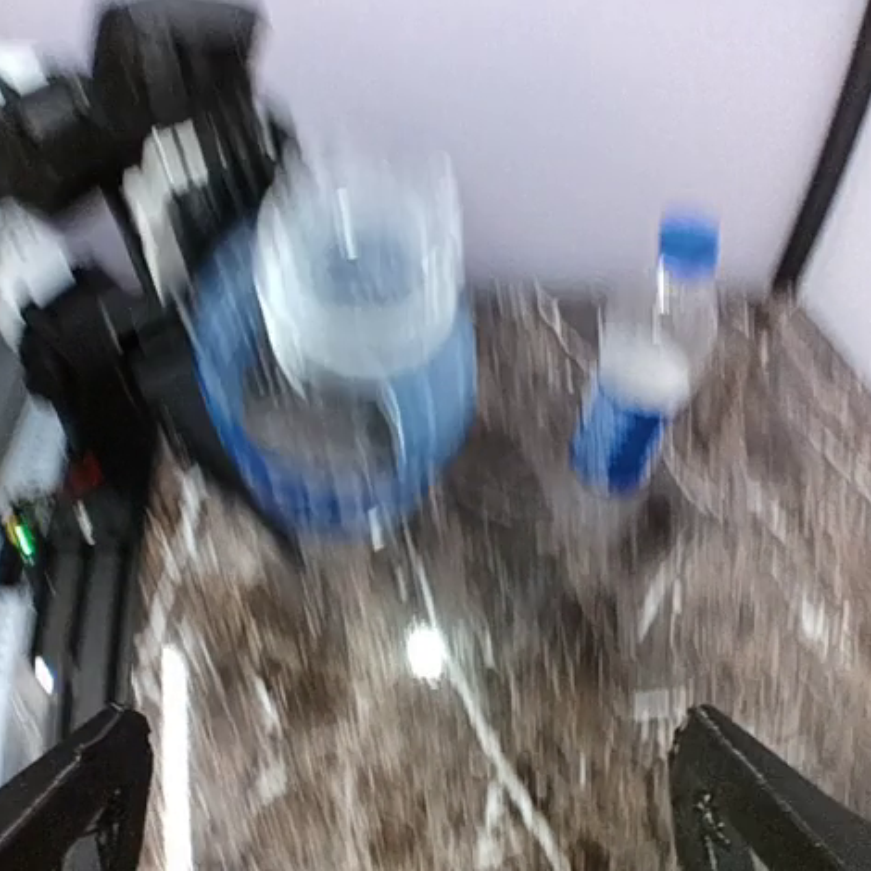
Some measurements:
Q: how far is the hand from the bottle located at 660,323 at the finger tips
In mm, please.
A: The gap is 261 millimeters.
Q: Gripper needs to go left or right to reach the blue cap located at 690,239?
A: Going by the photo, right.
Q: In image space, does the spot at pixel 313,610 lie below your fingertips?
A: No.
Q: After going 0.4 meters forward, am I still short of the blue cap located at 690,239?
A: No.
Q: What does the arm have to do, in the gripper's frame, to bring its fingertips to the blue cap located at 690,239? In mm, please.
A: The gripper should go 129 millimeters right, 51 millimeters up and 217 millimeters forward.
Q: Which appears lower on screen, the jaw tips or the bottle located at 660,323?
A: In the image, the jaw tips appear lower than the bottle located at 660,323.
